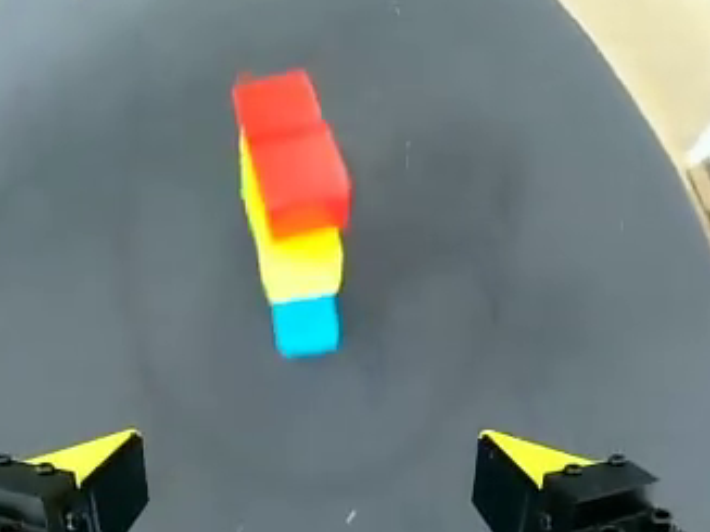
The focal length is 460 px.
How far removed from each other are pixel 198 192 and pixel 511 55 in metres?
0.283

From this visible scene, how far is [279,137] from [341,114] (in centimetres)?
16.7

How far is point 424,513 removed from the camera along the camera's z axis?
8.54 inches

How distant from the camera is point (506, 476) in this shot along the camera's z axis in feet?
0.289

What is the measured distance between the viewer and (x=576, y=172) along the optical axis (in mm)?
307

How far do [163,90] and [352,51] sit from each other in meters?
0.155

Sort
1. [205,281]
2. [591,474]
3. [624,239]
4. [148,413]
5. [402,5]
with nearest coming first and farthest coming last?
[591,474], [148,413], [205,281], [624,239], [402,5]

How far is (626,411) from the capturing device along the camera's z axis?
24.1 centimetres

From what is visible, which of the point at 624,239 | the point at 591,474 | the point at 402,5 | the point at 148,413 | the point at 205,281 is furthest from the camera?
the point at 402,5

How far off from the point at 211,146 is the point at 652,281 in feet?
1.064

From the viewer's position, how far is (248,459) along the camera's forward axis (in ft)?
0.737

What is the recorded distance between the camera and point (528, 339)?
257 millimetres

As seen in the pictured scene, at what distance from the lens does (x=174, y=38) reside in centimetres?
35.0

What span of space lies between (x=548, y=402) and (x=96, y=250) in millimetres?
297

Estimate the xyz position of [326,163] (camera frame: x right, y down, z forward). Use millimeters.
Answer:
(-10, -36, 159)

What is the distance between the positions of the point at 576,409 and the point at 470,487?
0.080 metres

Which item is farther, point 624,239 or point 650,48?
point 650,48

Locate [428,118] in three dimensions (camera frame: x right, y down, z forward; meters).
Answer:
(0.054, -0.107, 0.318)

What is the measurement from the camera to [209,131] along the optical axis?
0.307 m

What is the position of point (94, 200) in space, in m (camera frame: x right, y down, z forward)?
(-0.181, -0.047, 0.282)

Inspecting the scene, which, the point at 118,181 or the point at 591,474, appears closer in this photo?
the point at 591,474

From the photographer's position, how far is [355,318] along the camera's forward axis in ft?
0.849

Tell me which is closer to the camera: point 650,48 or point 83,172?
point 83,172
